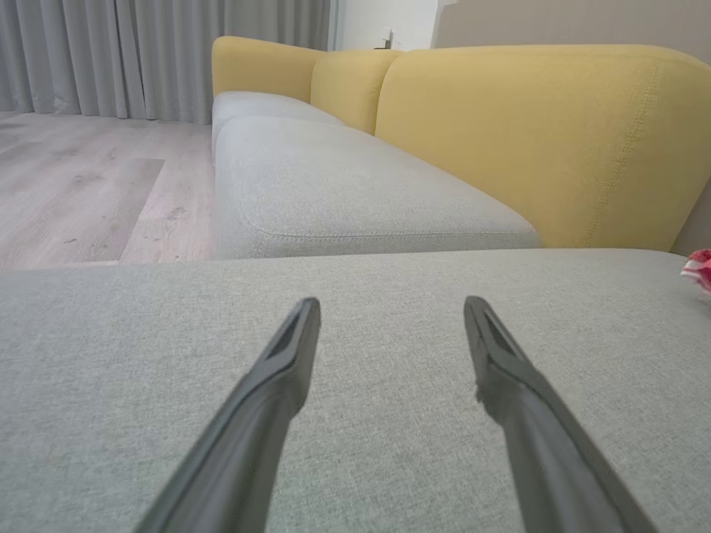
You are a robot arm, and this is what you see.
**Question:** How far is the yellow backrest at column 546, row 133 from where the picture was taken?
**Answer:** 0.697 metres.

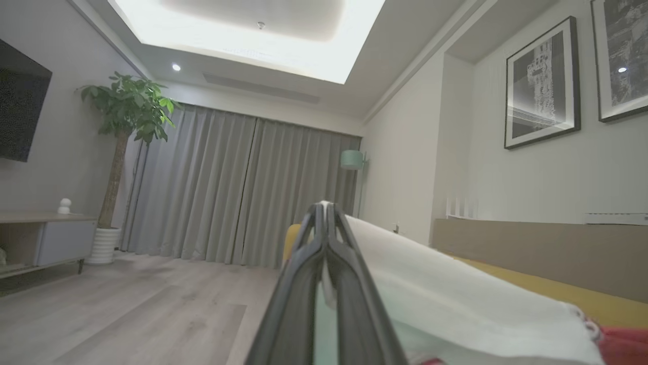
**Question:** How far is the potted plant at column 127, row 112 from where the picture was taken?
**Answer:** 2.280 metres.

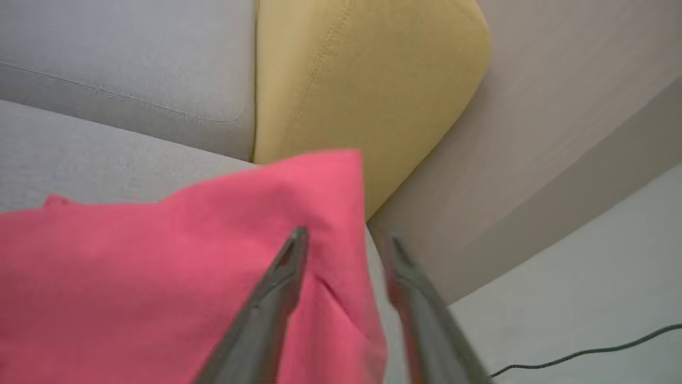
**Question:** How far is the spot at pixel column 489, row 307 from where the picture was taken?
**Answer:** 0.529 metres.

